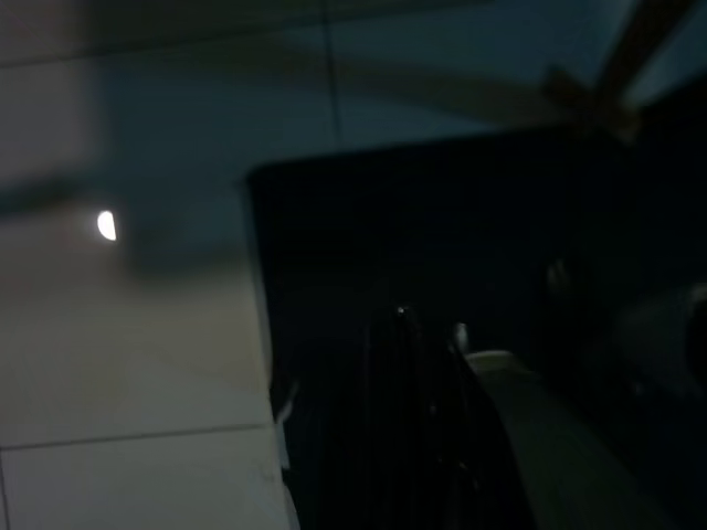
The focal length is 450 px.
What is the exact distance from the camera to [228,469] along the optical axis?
647mm

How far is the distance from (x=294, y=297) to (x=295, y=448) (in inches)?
8.66

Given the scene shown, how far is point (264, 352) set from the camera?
64.2 centimetres

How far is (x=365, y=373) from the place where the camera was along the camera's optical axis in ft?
0.286

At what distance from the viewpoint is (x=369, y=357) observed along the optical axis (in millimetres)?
90

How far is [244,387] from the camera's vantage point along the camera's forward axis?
2.119 feet

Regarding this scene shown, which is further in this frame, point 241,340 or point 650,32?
point 241,340

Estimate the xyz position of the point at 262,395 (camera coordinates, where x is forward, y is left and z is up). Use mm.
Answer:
(646, 139, -196)

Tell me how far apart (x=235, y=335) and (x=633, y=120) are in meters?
0.629

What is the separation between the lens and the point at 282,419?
0.643 metres

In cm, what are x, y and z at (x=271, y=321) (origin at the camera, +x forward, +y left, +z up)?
(64.1, 12.5, -8.8)

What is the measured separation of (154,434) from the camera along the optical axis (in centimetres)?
64.9

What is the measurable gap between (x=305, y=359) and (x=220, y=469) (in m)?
0.207

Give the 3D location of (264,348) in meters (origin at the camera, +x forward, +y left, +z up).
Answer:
(0.642, 0.135, -0.126)

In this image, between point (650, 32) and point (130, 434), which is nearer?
point (650, 32)

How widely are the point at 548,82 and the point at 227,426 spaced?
668mm

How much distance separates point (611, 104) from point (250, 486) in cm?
69.2

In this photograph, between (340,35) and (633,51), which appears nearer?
(633,51)

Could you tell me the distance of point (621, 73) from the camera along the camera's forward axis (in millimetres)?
456

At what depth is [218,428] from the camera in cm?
64.7

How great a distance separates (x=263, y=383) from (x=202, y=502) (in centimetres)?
19.9
